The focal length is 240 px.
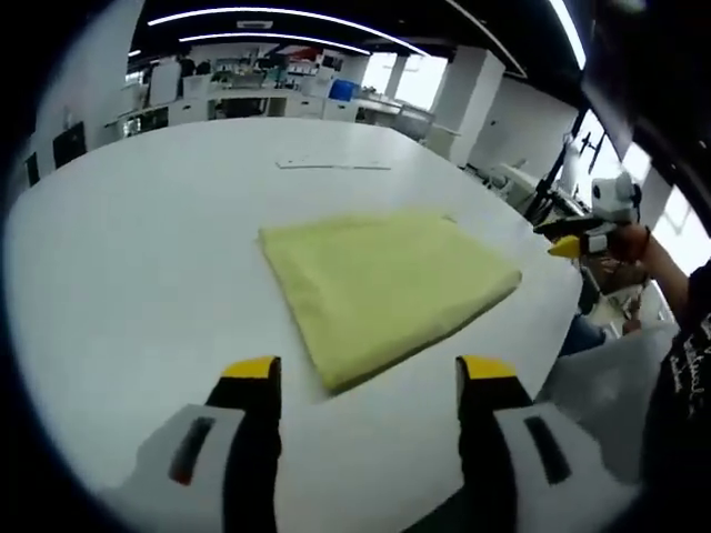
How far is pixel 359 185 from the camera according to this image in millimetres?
470

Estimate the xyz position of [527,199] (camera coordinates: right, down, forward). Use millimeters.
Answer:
(1755, -673, 2047)

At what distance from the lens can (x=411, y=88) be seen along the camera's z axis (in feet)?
16.015

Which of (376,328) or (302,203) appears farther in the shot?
(302,203)

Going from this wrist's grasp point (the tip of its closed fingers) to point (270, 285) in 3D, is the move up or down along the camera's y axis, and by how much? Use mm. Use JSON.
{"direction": "up", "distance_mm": 24}

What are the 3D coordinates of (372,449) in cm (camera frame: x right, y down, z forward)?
(0.5, 14.9, 14.1)

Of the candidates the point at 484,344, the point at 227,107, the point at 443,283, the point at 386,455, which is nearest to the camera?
the point at 386,455

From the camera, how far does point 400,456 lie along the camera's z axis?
0.139 m

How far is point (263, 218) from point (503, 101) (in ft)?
18.821

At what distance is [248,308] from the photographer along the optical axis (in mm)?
206

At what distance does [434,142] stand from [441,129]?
0.513 metres

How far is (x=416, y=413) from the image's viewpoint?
0.562 feet

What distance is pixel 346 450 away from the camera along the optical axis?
0.447 feet

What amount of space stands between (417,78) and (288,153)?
6.367 meters

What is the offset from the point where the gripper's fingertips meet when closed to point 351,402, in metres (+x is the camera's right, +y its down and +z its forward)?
(-0.009, 0.067, 0.044)

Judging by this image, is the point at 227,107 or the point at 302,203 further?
the point at 227,107

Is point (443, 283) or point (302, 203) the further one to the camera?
point (302, 203)

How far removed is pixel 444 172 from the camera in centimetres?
75.7

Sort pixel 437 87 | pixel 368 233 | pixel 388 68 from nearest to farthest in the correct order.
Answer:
pixel 368 233, pixel 437 87, pixel 388 68

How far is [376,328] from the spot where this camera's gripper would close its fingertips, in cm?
10.8

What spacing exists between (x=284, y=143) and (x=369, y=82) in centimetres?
721.4

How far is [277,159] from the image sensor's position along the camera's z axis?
47.9 centimetres

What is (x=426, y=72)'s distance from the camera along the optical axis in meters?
4.449

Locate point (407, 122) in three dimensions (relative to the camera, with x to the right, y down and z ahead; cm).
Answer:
(50.4, -170.0, 248.6)

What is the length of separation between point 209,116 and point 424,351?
256.2 cm

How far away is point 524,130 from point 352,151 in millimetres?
5008

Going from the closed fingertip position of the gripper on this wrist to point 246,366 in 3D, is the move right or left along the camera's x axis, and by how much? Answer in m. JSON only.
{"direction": "left", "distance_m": 0.051}
